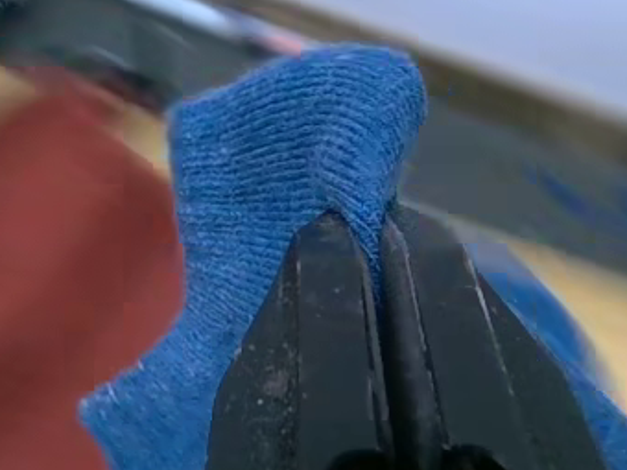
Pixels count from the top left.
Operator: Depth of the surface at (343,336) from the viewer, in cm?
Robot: about 7.1 centimeters
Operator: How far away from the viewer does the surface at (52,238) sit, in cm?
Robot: about 23.8 centimeters
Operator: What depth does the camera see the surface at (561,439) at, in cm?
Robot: about 6.5 centimeters
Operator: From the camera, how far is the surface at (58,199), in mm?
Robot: about 247 millimeters
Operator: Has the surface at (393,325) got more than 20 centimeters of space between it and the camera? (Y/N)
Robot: N
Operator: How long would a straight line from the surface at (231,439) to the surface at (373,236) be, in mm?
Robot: about 39 millimeters
